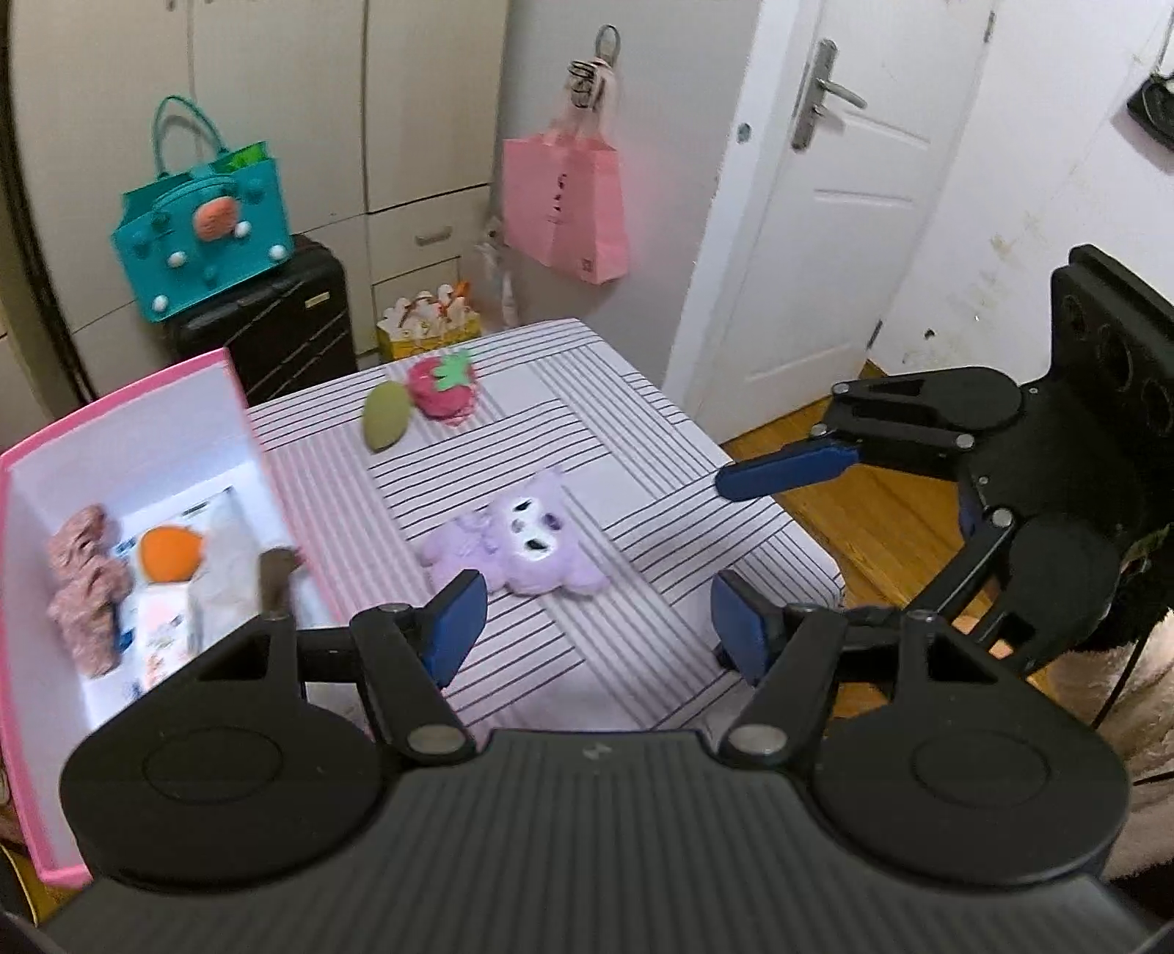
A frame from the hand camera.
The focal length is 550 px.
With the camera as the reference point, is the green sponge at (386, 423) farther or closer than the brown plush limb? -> Farther
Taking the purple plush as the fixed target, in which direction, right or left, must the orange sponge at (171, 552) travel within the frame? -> Right
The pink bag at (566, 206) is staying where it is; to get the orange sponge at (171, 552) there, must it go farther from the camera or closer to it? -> Farther
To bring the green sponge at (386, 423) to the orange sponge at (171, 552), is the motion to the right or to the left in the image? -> Left
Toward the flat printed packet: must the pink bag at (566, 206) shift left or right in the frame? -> Left
